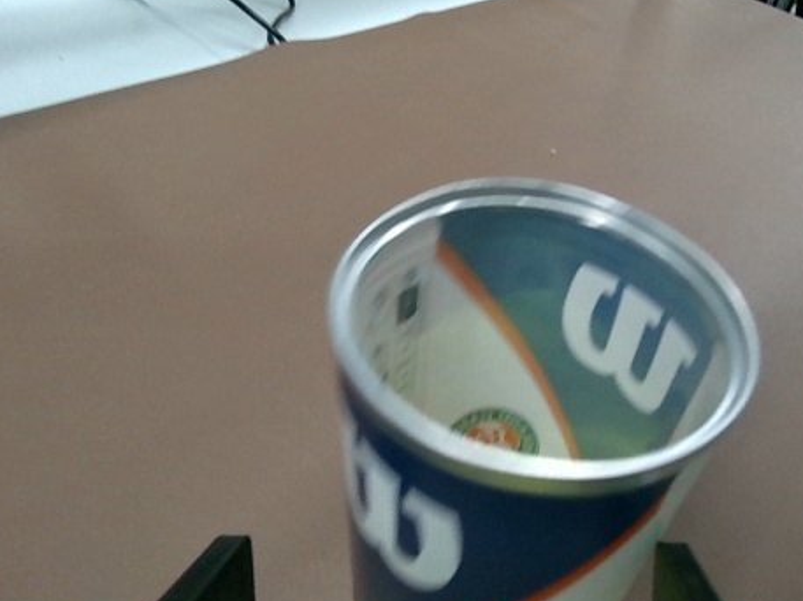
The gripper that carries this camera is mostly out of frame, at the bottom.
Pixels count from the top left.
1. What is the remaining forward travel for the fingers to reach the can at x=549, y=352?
1.2 centimeters
